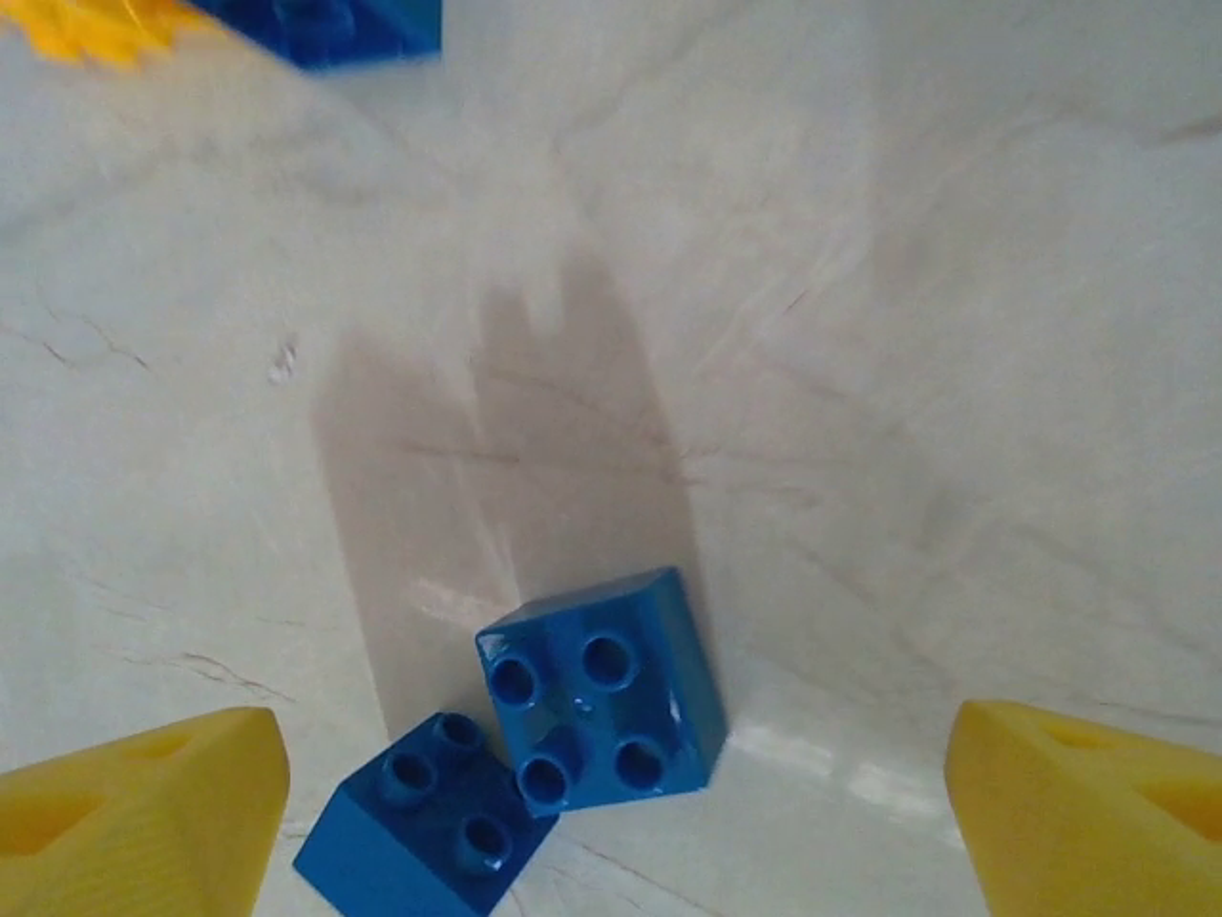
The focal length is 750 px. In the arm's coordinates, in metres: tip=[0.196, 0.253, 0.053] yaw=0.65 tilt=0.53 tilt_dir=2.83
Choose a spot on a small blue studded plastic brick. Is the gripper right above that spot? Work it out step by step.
Small blue studded plastic brick: pixel (600, 679)
Where the gripper would land: (658, 689)
Error right in the image ≈ -0.007 m
Error up in the image ≈ 0.002 m
Image right, in the arm's axes = (cos(yaw), sin(yaw)) = (cos(0.65), sin(0.65)) = (0.796, 0.605)
Image up, in the arm's axes = (-sin(yaw), cos(yaw)) = (-0.605, 0.796)
Move = error right × image right + error up × image up = -0.007 × (0.796, 0.605) + 0.002 × (-0.605, 0.796) = (-0.007, -0.003) m
Target = tip + move = (0.196, 0.253) + (-0.007, -0.003) = (0.189, 0.250) m
Distance to move = √((-0.007)² + (-0.003)²) = 0.008 m
Lined up (within 0.02 m)? 0.008 < 0.02, so yes
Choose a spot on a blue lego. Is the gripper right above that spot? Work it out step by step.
Blue lego: pixel (312, 33)
Where the gripper would land: (658, 689)
Error right in the image ≈ -0.061 m
Error up in the image ≈ 0.109 m
Image right, in the arm's axes = (cos(yaw), sin(yaw)) = (cos(0.65), sin(0.65)) = (0.796, 0.605)
Image up, in the arm's axes = (-sin(yaw), cos(yaw)) = (-0.605, 0.796)
Move = error right × image right + error up × image up = -0.061 × (0.796, 0.605) + 0.109 × (-0.605, 0.796) = (-0.115, 0.050) m
Target = tip + move = (0.196, 0.253) + (-0.115, 0.050) = (0.081, 0.303) m
Distance to move = √((-0.115)² + 0.050²) = 0.125 m
Lined up (within 0.02 m)? 0.125 ≥ 0.02, so no
